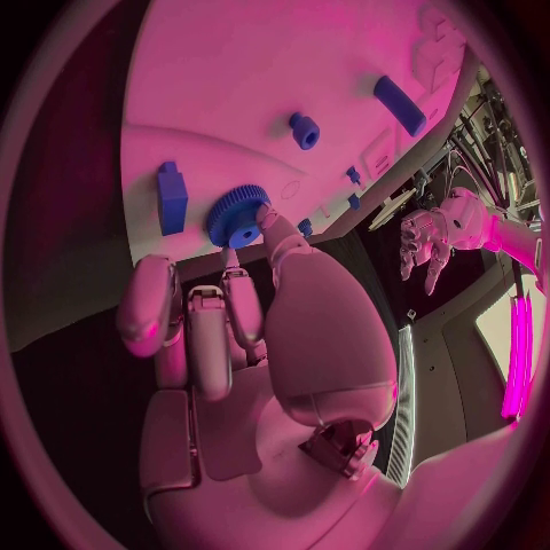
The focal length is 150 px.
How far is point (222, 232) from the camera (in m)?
0.118
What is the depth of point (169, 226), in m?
0.064
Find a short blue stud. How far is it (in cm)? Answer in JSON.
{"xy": [303, 130], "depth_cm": 6.1}
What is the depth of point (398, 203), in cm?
107.8
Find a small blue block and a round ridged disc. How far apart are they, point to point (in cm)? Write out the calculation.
Small blue block: pixel (172, 196), depth ~ 5.6 cm
Round ridged disc: pixel (237, 215), depth ~ 11.4 cm
Gap in the image plane ~ 2.0 cm
Depth gap = 11.4 - 5.6 = 5.8 cm
Straight-line distance = sqrt(gap in the image plane**2 + depth gap**2) = sqrt(2.0**2 + 5.8**2) = 6.1 cm
